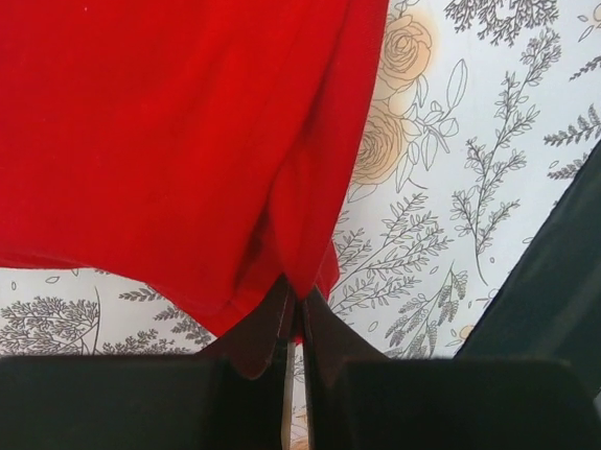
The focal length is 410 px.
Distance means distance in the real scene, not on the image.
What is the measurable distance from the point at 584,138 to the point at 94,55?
0.225 metres

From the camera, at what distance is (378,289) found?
224mm

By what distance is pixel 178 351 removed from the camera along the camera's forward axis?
222 millimetres

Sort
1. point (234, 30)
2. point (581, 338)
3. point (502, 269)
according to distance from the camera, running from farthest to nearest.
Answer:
point (581, 338), point (502, 269), point (234, 30)

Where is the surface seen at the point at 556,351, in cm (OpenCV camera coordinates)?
(16.8, 8.3, 26.5)

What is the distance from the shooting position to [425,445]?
2.8 cm

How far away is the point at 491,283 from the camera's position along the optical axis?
0.233m

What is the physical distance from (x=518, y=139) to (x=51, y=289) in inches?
9.37

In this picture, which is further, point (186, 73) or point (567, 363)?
point (567, 363)

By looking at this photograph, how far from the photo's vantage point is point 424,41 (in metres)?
0.173

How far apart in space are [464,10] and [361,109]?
0.205 feet

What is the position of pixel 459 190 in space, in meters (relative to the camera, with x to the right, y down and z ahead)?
(0.079, -0.017, 0.205)

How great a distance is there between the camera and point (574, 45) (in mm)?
182

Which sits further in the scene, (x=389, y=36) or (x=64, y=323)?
(x=64, y=323)

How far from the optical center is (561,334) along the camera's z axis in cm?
25.9

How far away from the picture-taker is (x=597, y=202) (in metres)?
0.219

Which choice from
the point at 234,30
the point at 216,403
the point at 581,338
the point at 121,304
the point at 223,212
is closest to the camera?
the point at 216,403

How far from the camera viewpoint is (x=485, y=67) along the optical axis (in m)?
0.181

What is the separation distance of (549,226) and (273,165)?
15.8cm

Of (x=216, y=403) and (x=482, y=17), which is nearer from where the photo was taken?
(x=216, y=403)

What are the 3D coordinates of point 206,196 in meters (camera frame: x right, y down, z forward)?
(-0.041, -0.012, 0.180)

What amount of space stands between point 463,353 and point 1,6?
28.3cm

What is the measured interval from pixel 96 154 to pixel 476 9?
0.169 metres
